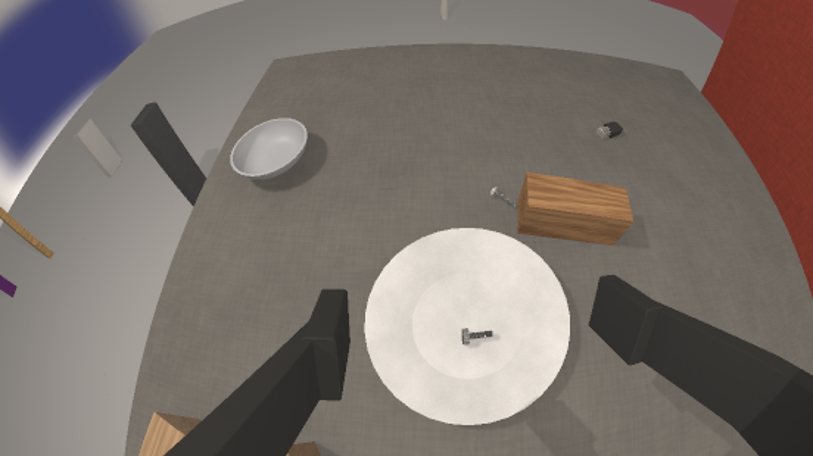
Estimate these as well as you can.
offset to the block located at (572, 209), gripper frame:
11.2 centimeters to the right; 1.6 centimeters up; 12.1 centimeters forward
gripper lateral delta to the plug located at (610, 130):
23.4 centimeters to the right
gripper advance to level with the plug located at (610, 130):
22.9 centimeters
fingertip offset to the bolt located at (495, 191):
6.6 centimeters to the right; 2.0 centimeters up; 18.4 centimeters forward
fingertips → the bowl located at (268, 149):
32.6 centimeters
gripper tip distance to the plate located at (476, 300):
13.0 centimeters
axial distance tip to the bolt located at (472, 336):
8.8 centimeters
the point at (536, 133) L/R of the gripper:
right
